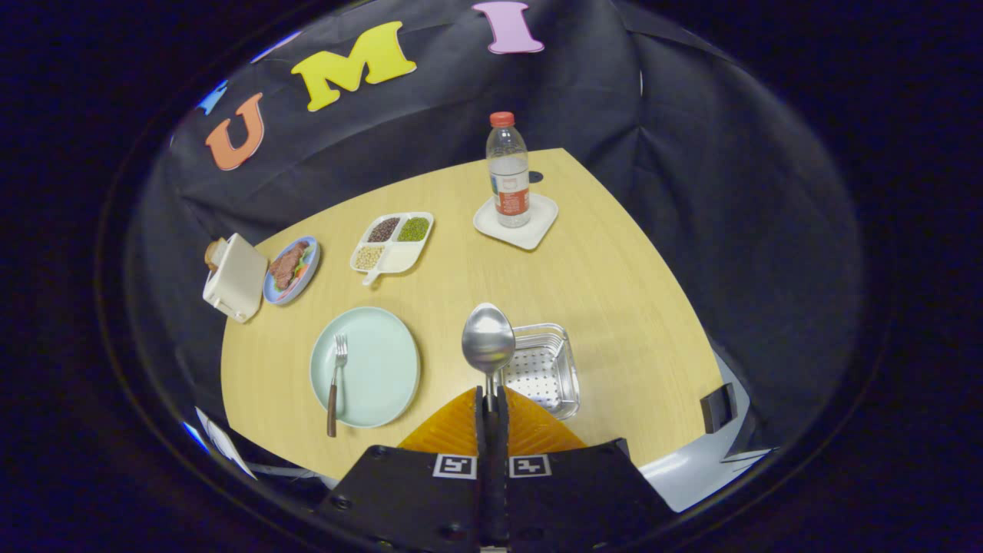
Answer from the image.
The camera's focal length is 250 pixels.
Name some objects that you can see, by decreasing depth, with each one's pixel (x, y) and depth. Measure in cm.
1. white divided dish: [544, 210]; 44.9 cm
2. blue oval plate: [304, 272]; 42.8 cm
3. white divided dish: [396, 256]; 42.4 cm
4. fork with brown handle: [341, 352]; 32.3 cm
5. plastic bottle: [506, 150]; 29.8 cm
6. light green plate: [378, 379]; 29.7 cm
7. metal perforated tray: [541, 368]; 28.3 cm

